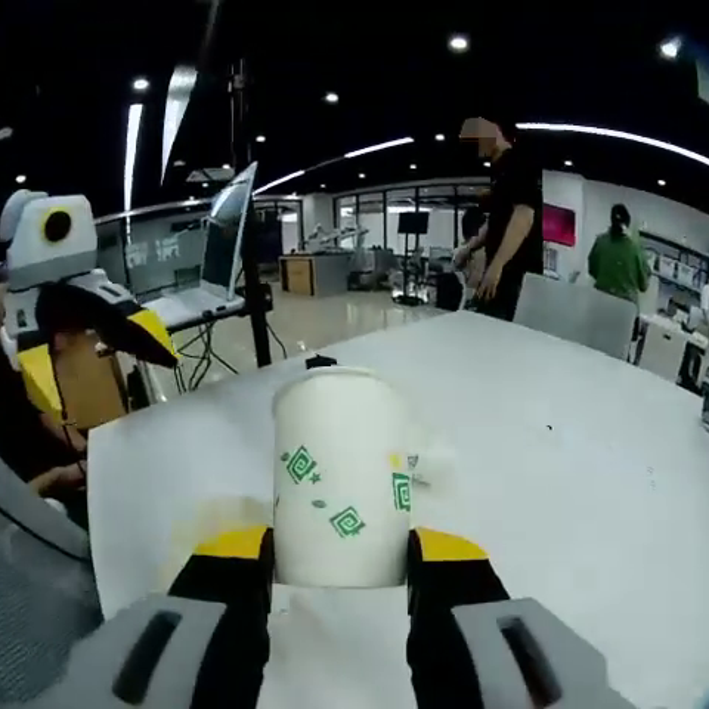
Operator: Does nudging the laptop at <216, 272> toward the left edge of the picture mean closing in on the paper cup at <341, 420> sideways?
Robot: No
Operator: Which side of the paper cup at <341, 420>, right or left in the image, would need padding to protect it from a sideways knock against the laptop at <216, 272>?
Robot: Left
